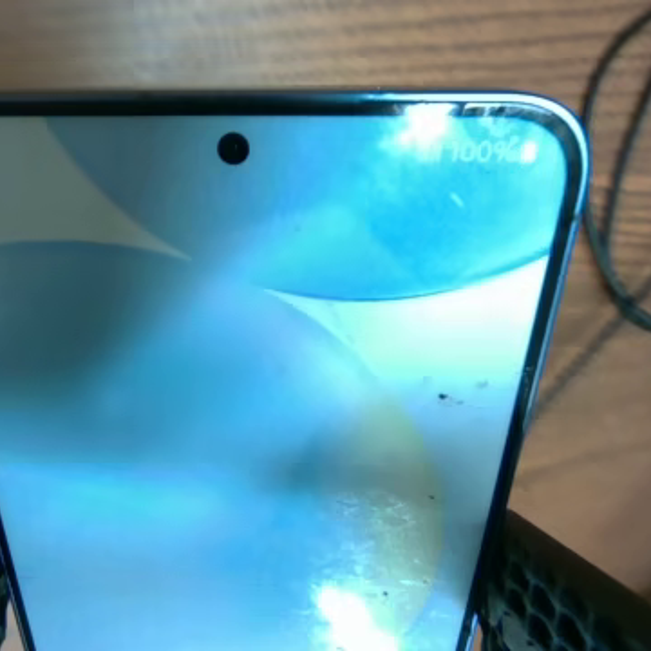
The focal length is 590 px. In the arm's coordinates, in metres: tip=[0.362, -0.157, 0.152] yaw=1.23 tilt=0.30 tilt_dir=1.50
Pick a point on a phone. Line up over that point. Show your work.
Phone: at (243, 273)
Spot straight below the gripper: (245, 534)
Error right in the picture ≈ -0.004 m
Error up in the picture ≈ 0.046 m
Picture right, in the arm's axes = (cos(yaw), sin(yaw)) = (cos(1.23), sin(1.23)) = (0.334, 0.942)
Picture up, in the arm's axes = (-sin(yaw), cos(yaw)) = (-0.942, 0.334)
Move = error right × picture right + error up × picture up = -0.004 × (0.334, 0.942) + 0.046 × (-0.942, 0.334) = (-0.045, 0.012) m
New position = tip + move = (0.362, -0.157) + (-0.045, 0.012) = (0.317, -0.145) m
Length of the move = √((-0.045)² + 0.012²) = 0.047 m
Already lined up (within 0.02 m)? 0.047 ≥ 0.02, so no
